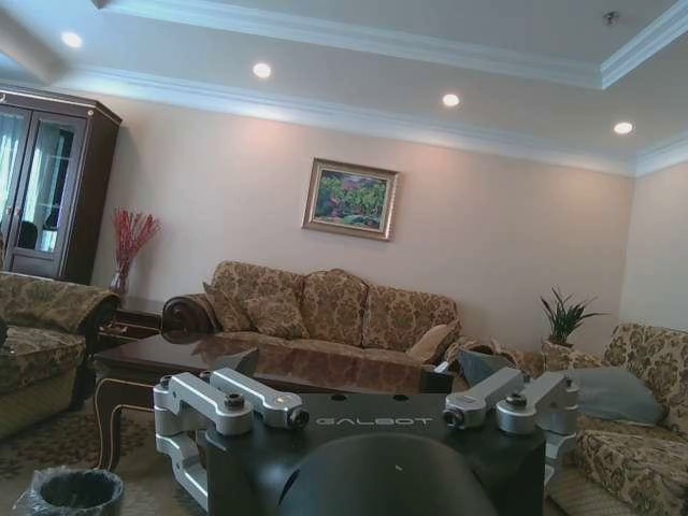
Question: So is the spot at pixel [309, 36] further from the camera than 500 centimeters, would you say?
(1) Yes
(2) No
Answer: 2

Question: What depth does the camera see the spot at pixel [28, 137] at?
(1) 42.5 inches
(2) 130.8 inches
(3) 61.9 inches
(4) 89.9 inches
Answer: 2

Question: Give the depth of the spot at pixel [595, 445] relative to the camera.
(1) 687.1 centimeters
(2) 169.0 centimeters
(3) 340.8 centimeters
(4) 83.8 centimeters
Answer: 2

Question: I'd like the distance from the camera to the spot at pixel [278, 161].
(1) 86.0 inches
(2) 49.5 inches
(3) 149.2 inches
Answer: 3

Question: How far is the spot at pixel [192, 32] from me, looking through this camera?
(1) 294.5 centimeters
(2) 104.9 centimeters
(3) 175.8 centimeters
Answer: 1

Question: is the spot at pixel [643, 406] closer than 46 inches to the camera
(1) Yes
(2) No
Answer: 2

